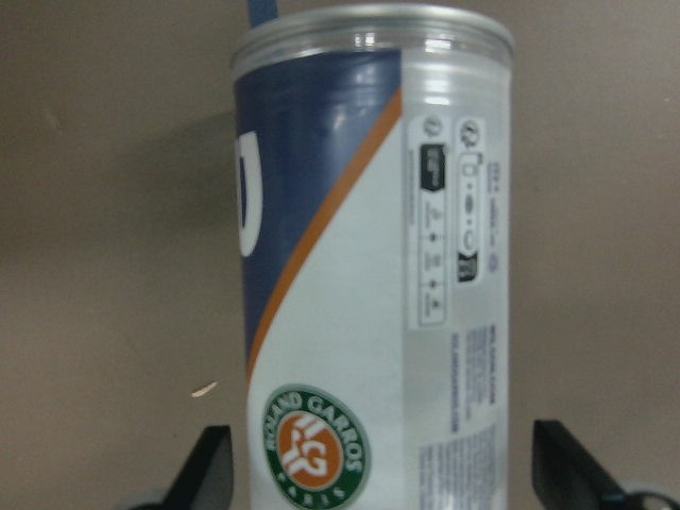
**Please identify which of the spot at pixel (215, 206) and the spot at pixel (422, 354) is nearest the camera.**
The spot at pixel (422, 354)

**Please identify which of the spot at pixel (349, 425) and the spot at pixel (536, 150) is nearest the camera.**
The spot at pixel (349, 425)

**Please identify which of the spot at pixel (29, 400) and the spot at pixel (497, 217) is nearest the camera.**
The spot at pixel (497, 217)

